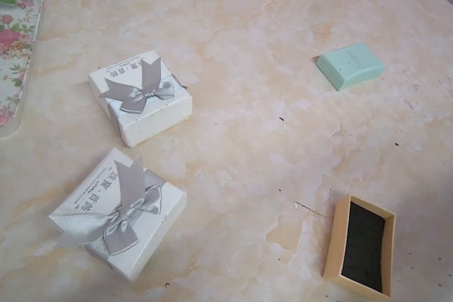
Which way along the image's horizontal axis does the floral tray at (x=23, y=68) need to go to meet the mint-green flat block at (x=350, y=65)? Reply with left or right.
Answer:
right
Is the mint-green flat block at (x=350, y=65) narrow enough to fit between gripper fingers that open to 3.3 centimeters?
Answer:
no
